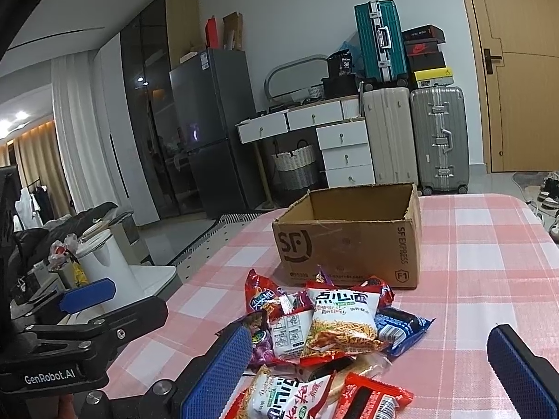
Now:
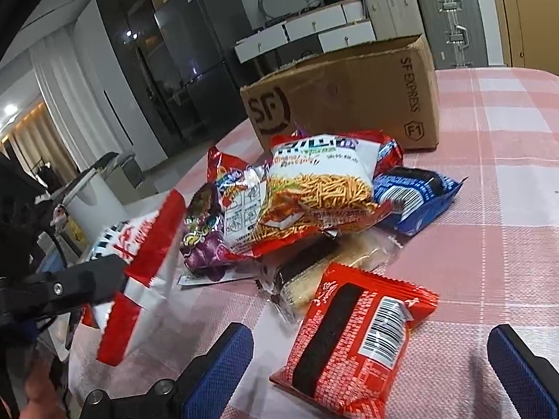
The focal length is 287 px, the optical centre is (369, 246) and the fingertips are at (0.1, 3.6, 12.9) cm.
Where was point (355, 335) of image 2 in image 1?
[369, 414]
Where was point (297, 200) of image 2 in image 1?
[333, 337]
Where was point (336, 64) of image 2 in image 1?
[351, 223]
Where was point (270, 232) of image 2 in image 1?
[314, 353]
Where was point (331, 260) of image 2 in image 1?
[349, 370]
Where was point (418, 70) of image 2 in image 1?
[409, 236]
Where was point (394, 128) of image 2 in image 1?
[388, 272]
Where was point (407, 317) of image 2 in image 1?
[396, 405]
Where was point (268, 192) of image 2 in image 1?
[314, 329]
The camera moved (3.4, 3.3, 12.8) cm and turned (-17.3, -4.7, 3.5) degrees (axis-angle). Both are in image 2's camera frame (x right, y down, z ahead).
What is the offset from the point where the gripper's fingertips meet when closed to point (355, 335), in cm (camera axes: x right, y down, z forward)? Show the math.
In image 1: (369, 414)
Lens distortion: significant, but it mostly cancels in the depth
Corrected for the turn = (369, 414) rotated by (17.3, 4.7, -3.5) degrees = (398, 312)
Parallax in x = 398 - 355 = 43 px
Pixels from centre = 398 - 369 = 29 px
Depth = (focal length * move right - pixels from centre * move ahead) / parallax = (287 * 3.4 - 29 * 12.8) / 43 = (975.8 - 371.2) / 43 = 604.6 / 43 = 14.1 cm
Right of the camera: about -0.8 cm
Down from the camera: about 4.5 cm
From the fingertips = (right, down, depth) - fingertips = (-0.8, 4.5, 14.1) - (0.1, 3.6, 12.9) = (-0.9, 0.9, 1.2) cm
If I closed now, would that point be between the fingertips? maybe
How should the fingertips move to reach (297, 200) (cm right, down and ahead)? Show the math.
In image 1: (333, 337)
Lens distortion: small
Corrected for the turn = (333, 337) rotated by (17.3, 4.7, -3.5) degrees = (361, 248)
Parallax in x = 361 - 297 = 64 px
Pixels from centre = 361 - 369 = -8 px
Depth = (focal length * move right - pixels from centre * move ahead) / parallax = (287 * 3.4 - (-8) * 12.8) / 64 = (975.8 - (-102.4)) / 64 = 1078.2 / 64 = 16.8 cm
Right of the camera: about -4.4 cm
Down from the camera: about -2.8 cm
From the fingertips = (right, down, depth) - fingertips = (-4.4, -2.8, 16.8) - (0.1, 3.6, 12.9) = (-4.5, -6.4, 3.9) cm
If I closed now, would that point be between the fingertips? no
